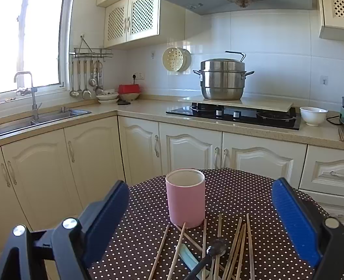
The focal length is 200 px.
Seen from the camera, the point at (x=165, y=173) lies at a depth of 4 feet.
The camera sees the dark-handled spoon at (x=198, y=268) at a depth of 1 foot.
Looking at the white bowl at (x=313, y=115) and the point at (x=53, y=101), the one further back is the point at (x=53, y=101).
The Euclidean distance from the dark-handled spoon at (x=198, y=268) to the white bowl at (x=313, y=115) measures 3 feet.
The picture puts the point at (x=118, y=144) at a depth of 5 feet.
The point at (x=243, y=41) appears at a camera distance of 4 feet.
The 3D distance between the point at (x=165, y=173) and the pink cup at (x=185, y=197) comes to 3 feet.
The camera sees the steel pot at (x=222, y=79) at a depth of 4 feet.
